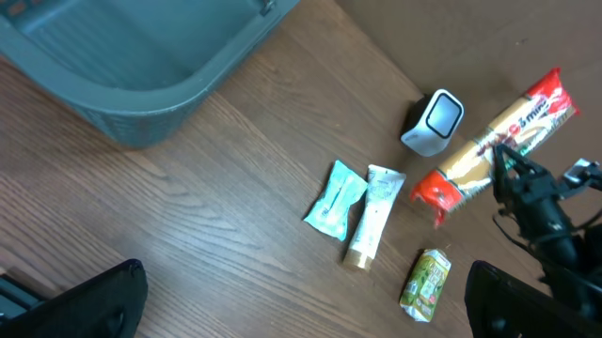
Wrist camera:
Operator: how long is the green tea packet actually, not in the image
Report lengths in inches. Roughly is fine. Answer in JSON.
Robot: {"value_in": 5}
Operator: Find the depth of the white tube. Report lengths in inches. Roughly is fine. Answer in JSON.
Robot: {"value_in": 23}
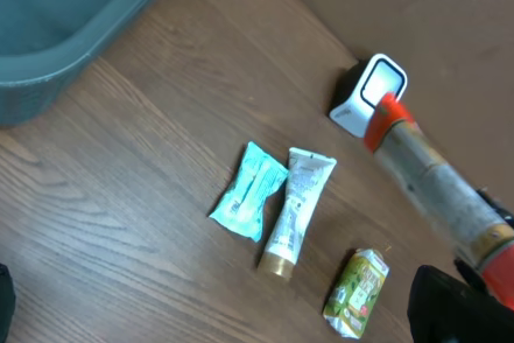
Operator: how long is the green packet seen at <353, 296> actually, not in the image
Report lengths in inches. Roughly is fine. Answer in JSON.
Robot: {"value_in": 5}
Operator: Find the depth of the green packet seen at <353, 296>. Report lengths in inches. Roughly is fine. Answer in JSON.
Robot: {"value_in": 22}
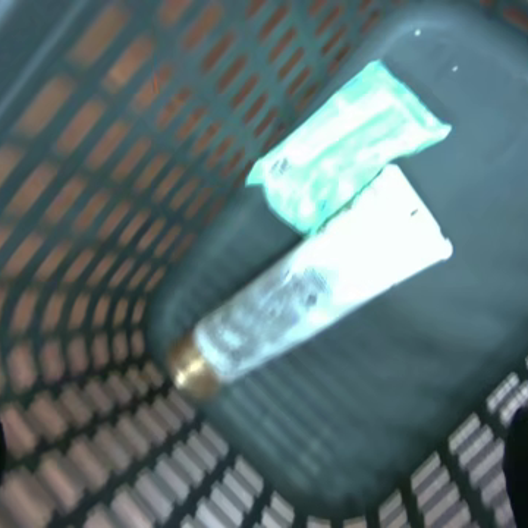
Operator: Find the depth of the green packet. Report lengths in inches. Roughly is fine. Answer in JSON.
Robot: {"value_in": 13}
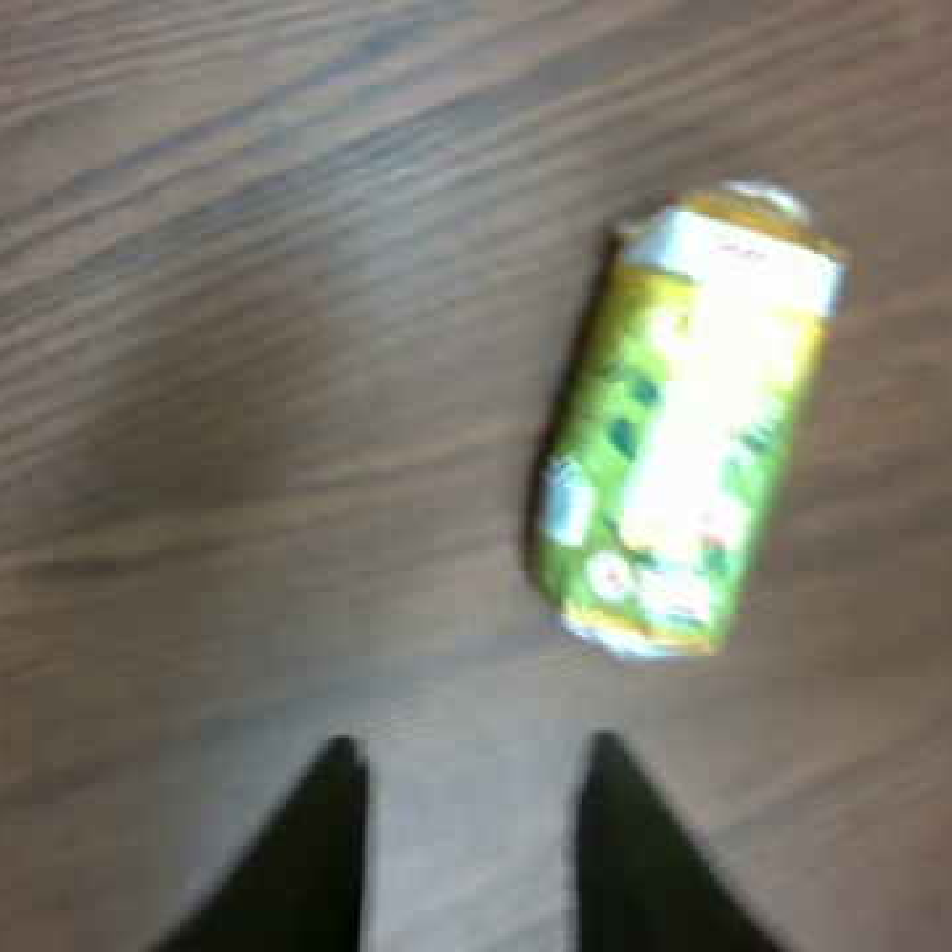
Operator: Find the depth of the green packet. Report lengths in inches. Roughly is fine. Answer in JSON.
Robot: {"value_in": 10}
